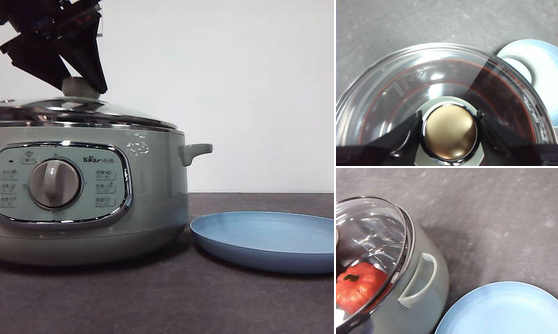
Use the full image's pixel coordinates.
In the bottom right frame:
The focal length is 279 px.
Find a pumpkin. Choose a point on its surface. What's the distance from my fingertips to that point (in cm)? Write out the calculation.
Where the fingertips would meet: at (471, 320), depth ≈ 13.4 cm
Pumpkin: at (360, 286), depth ≈ 39.4 cm
Ahead = object depth - fingertip depth = 39.4 - 13.4 = 26.0 cm
Right of the fingertips ≈ -15.6 cm
Down from the fingertips ≈ 0.4 cm
Straight-line distance = √(ahead² + right² + down²) = √(26.0² + (-15.6)² + 0.4²) = 30.3 cm
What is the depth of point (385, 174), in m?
0.752
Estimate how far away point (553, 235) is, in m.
0.462
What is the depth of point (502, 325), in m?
0.403
